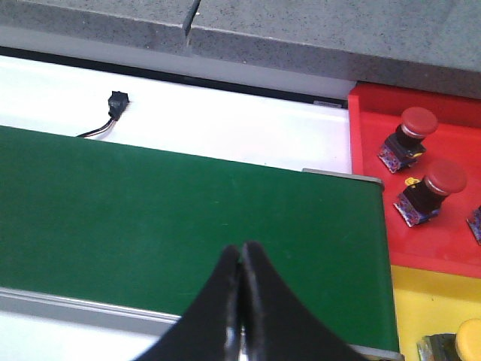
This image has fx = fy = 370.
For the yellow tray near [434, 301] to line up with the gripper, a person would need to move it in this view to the left.
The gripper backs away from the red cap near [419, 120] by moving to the left.
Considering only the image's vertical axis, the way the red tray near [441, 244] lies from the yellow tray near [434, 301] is up.
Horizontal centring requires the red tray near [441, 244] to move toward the left.
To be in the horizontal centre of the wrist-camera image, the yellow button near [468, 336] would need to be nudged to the left.
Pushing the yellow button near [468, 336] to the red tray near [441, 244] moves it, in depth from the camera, farther
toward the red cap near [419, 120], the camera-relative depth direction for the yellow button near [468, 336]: farther
